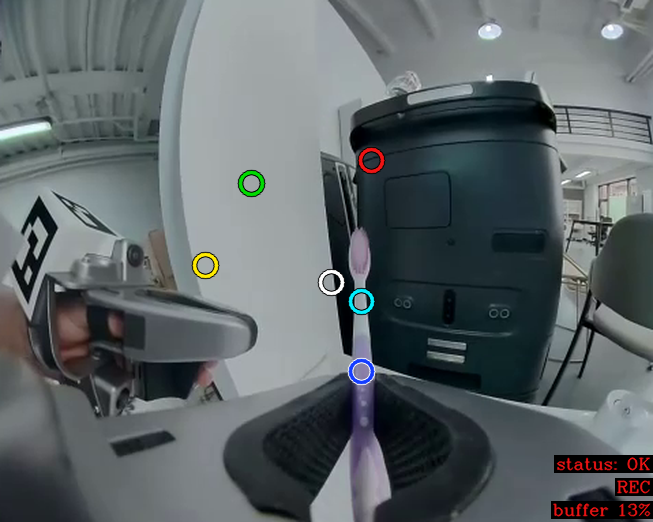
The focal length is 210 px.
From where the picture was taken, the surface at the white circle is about 41.0 centimeters away.
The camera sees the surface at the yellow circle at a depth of 23.9 centimeters.
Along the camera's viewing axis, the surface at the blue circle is 10.6 centimeters out.
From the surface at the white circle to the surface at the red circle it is 32.0 centimeters.
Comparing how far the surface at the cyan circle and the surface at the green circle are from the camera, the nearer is the surface at the cyan circle.
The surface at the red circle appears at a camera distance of 47.8 centimeters.
